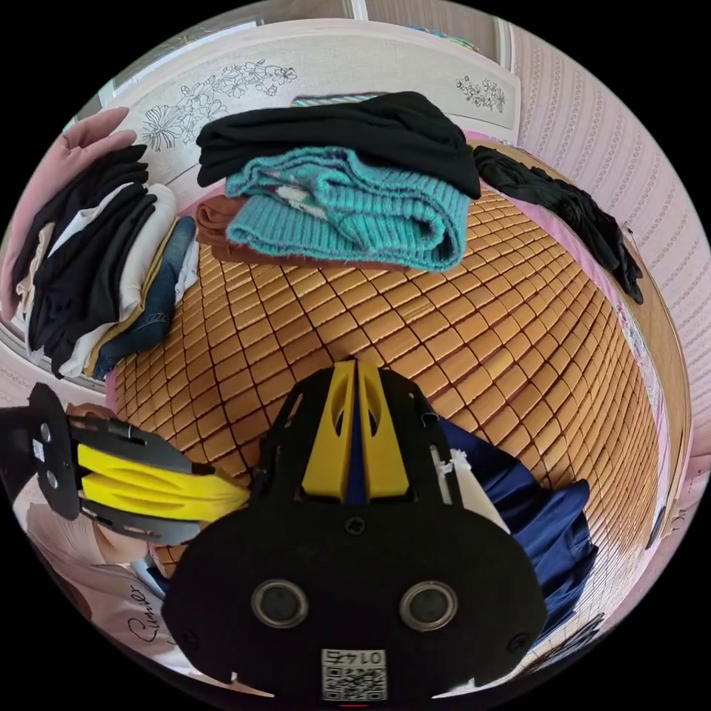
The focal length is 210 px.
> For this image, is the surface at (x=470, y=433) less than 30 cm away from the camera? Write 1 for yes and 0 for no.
1
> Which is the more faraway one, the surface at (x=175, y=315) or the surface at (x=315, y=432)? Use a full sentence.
Between the surface at (x=175, y=315) and the surface at (x=315, y=432), the greater distance from the camera belongs to the surface at (x=175, y=315).
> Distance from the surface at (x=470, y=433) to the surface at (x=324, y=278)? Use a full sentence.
The Euclidean distance from the surface at (x=324, y=278) to the surface at (x=470, y=433) measures 21.7 cm.
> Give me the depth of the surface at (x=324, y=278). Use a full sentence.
The estimated depth of the surface at (x=324, y=278) from the camera is 22.6 cm.
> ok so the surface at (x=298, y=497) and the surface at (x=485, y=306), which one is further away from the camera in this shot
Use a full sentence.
Between the surface at (x=298, y=497) and the surface at (x=485, y=306), the more distant from the lens is the surface at (x=485, y=306).
